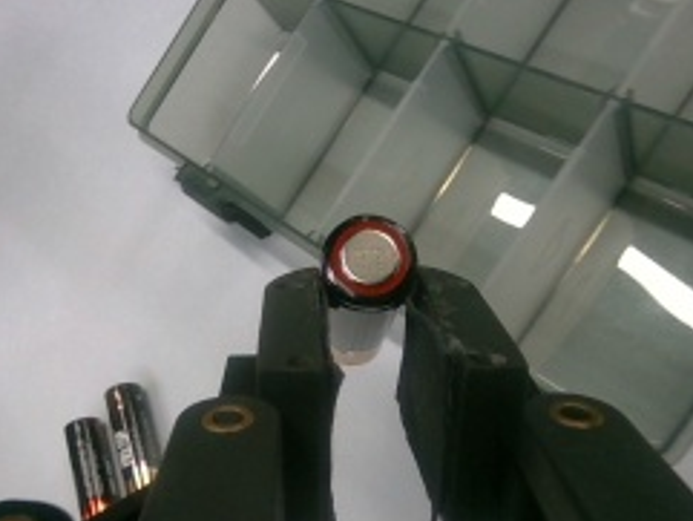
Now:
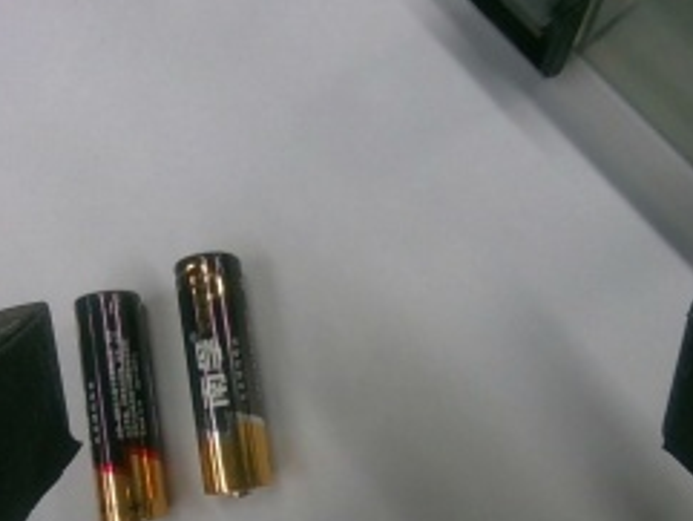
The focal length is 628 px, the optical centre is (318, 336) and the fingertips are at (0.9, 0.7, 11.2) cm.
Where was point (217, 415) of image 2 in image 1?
[125, 472]
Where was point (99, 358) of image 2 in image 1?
[75, 456]
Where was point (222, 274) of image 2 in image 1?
[126, 394]
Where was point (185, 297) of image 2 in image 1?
[111, 412]
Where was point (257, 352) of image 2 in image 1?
[155, 433]
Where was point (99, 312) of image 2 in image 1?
[74, 431]
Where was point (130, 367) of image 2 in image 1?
[92, 457]
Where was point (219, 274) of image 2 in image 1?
[124, 394]
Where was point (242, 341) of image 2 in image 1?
[140, 428]
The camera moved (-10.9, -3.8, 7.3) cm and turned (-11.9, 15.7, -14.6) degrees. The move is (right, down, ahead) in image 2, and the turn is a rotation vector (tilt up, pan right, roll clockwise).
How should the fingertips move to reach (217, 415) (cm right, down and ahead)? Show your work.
In image 1: (125, 472)
Lens distortion: small
With the camera's turn undone = (125, 472) rotated by (11.9, -15.7, 14.6) degrees = (-96, 267)
Parallax in x = -96 - 217 = -313 px
Pixels from centre = -96 - 318 = -414 px
Depth = (focal length * move right - pixels from centre * move ahead) / parallax = (628 * (-10.9) - (-414) * 7.3) / (-313) = (-6845.2 - (-3022.2)) / (-313) = -3823 / (-313) = 12.2 cm
Right of the camera = (x - centre x) * depth / focal length = (217 - 318) * 12.2 / 628 = -2.0 cm
Down from the camera = (y - centre y) * depth / focal length = (415 - 336) * 12.2 / 628 = 1.5 cm
Offset = (right, down, depth) - fingertips = (-2.0, 1.5, 12.2) - (0.9, 0.7, 11.2) = (-2.9, 0.8, 1.0) cm
Between the fingers? maybe
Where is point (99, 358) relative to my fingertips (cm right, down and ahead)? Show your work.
In image 1: (75, 456)
Lens distortion: small
With the camera's turn undone = (75, 456) rotated by (11.9, -15.7, 14.6) degrees = (-158, 234)
Parallax in x = -158 - 99 = -257 px
Pixels from centre = -158 - 318 = -476 px
Depth = (focal length * move right - pixels from centre * move ahead) / parallax = (628 * (-10.9) - (-476) * 7.3) / (-257) = (-6845.2 - (-3474.8)) / (-257) = -3370.4 / (-257) = 13.1 cm
Right of the camera = (x - centre x) * depth / focal length = (99 - 318) * 13.1 / 628 = -4.6 cm
Down from the camera = (y - centre y) * depth / focal length = (358 - 336) * 13.1 / 628 = 0.5 cm
Offset = (right, down, depth) - fingertips = (-4.6, 0.5, 13.1) - (0.9, 0.7, 11.2) = (-5.5, -0.2, 1.9) cm
Between the fingers? no
